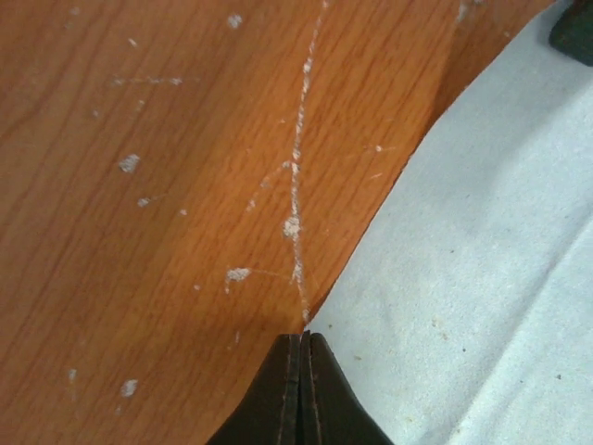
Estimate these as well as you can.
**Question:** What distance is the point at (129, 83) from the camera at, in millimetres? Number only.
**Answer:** 108

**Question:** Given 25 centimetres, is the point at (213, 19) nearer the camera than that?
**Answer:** yes

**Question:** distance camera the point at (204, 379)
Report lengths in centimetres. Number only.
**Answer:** 10.8

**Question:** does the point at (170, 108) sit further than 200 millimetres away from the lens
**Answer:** no

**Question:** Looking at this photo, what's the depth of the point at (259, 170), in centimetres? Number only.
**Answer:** 10.6

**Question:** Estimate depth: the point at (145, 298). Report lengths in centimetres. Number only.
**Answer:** 10.9

